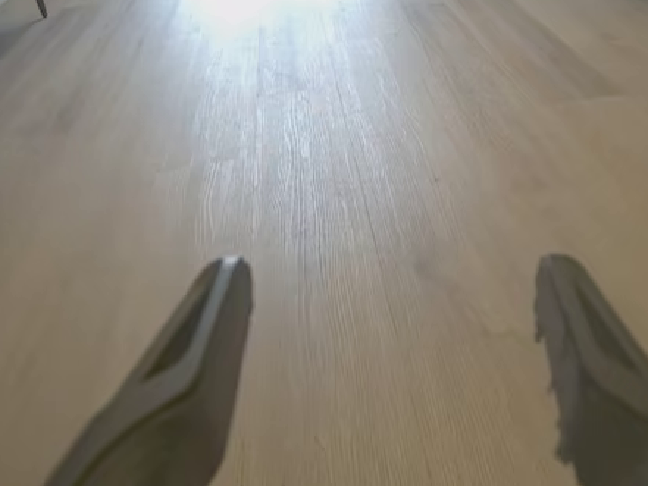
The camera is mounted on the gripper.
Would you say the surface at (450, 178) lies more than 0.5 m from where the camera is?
Yes.
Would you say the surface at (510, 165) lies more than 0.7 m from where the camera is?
Yes.
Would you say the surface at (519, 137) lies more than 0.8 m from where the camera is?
Yes.
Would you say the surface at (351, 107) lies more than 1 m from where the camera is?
Yes.
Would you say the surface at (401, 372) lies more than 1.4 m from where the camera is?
No.
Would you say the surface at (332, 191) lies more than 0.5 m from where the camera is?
Yes.
